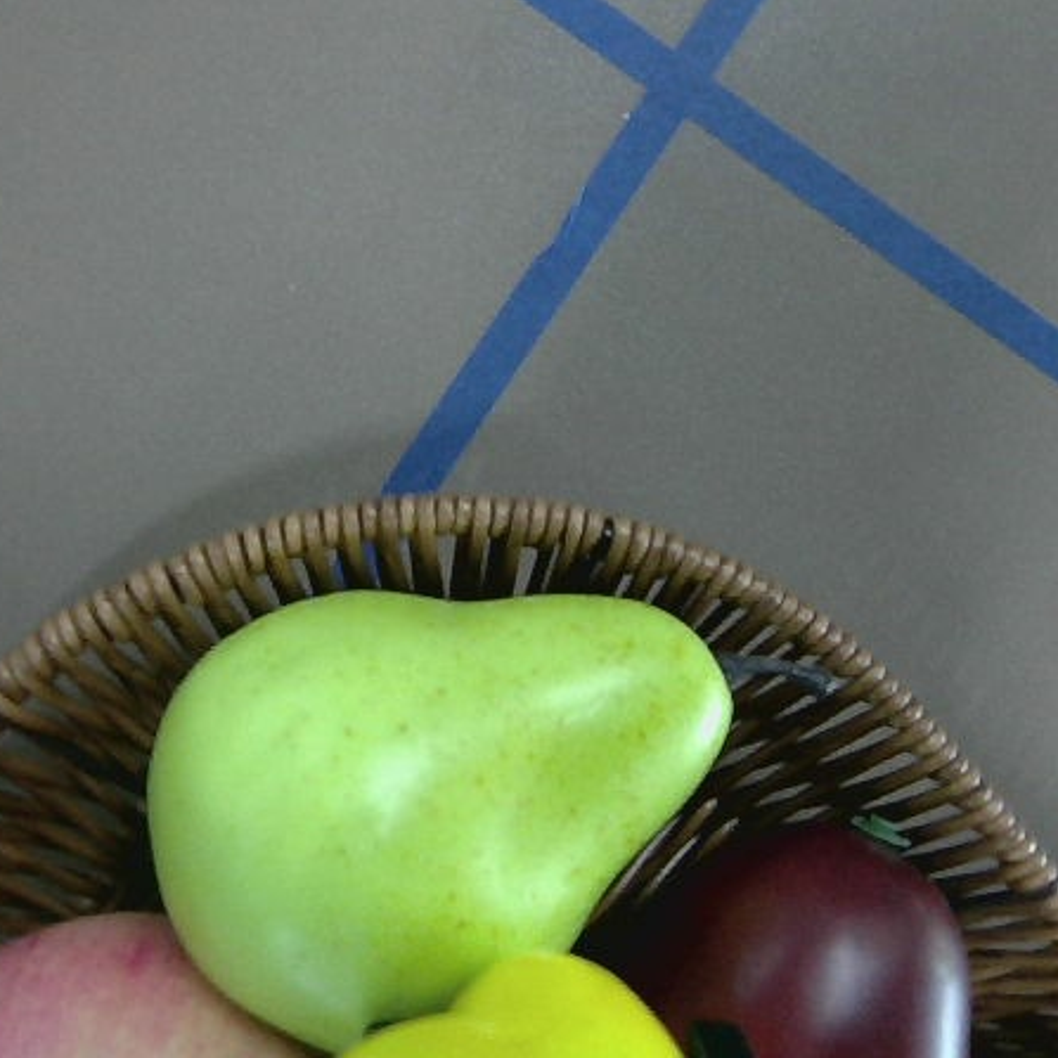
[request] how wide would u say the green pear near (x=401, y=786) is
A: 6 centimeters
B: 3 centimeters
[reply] A
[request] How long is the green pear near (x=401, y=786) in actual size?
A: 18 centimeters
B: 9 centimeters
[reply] B
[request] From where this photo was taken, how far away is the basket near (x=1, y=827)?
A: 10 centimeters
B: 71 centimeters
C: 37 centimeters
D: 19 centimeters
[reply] D
